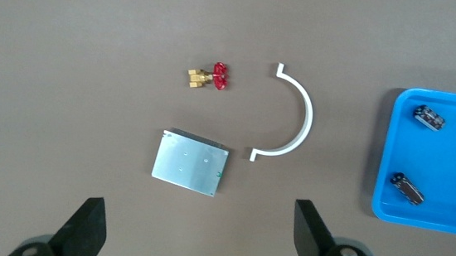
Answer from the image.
Q: Need the left-right offset of the red valve wrt the fingertips. Answer in millimeters. Use a full sentence.
A: Laterally, the red valve lies away from the gripper tips by 10 mm right.
Q: How far should I advance the hand so its fingertips are level with the red valve, in millimeters? Use a full sentence.
A: Moving straight along its axis, the tool tip reaches the level of the red valve after 437 mm.
Q: in my own camera frame should I move up or down so I'm pointing straight at the red valve
Use a full sentence.
A: Per the wrist feed, pointing the jaws at the red valve needs a move up.
